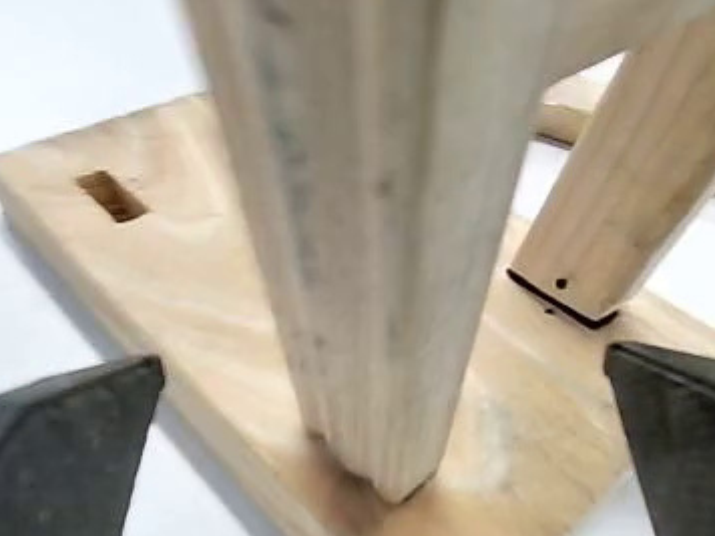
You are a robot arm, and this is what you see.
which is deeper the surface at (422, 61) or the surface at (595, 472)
The surface at (595, 472)
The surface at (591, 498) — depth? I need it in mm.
156 mm
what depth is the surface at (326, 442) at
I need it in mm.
152 mm
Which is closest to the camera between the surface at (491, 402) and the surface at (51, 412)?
The surface at (51, 412)
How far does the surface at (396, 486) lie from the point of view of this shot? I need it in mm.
140 mm
